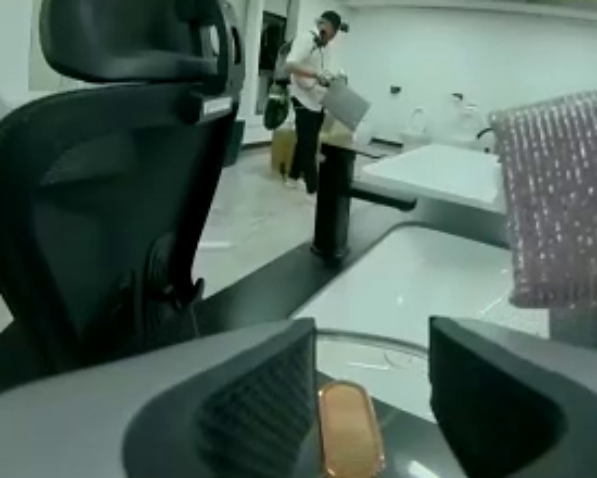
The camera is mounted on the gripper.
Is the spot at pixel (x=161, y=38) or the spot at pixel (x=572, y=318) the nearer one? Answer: The spot at pixel (x=161, y=38).
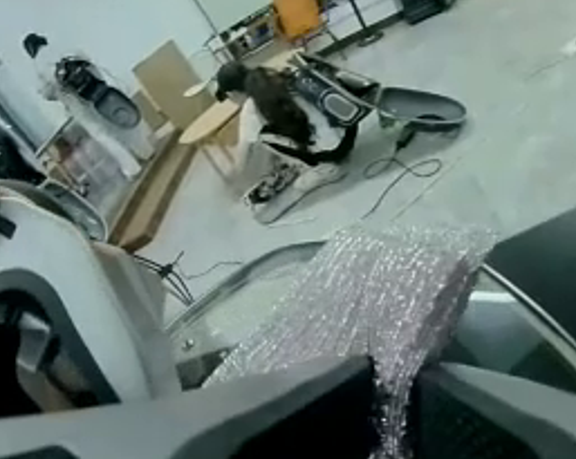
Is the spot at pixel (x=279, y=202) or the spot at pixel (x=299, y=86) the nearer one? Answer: The spot at pixel (x=299, y=86).
